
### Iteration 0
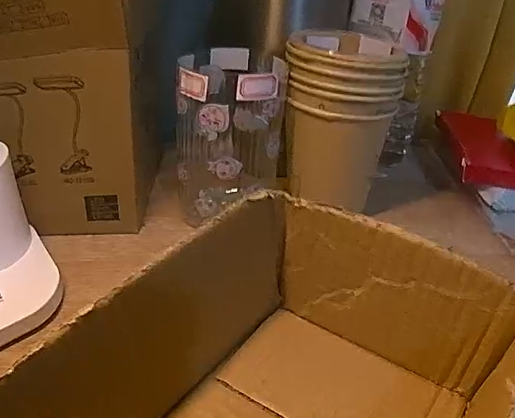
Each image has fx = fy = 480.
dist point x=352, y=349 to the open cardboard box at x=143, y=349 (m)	0.099
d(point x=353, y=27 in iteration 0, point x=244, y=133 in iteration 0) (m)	0.136
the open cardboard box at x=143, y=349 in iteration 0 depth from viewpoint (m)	0.169

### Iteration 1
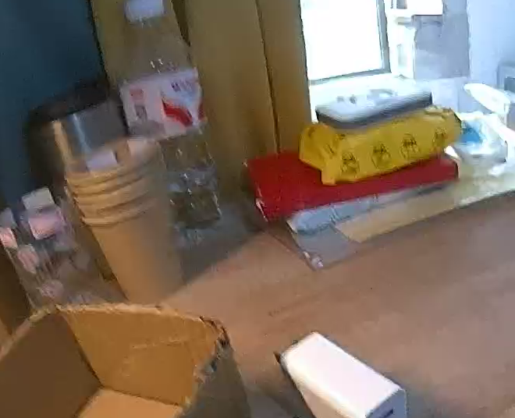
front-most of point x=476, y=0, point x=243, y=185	point x=243, y=185
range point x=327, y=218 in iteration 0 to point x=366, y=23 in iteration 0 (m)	0.193
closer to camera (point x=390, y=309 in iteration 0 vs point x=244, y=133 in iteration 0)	point x=390, y=309 in iteration 0

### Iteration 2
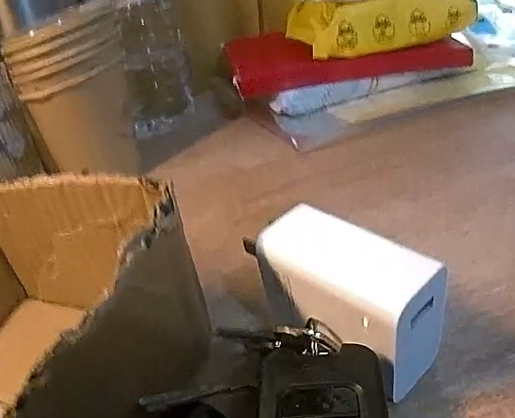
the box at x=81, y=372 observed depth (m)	0.104
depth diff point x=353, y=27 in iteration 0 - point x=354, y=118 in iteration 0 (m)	0.065
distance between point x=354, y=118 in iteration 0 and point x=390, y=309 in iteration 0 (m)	0.118
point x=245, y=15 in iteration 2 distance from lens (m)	0.404
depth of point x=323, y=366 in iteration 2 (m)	0.122
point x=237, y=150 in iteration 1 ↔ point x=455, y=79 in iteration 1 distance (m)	2.026
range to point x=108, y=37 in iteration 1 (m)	0.394
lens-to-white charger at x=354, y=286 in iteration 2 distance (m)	0.129
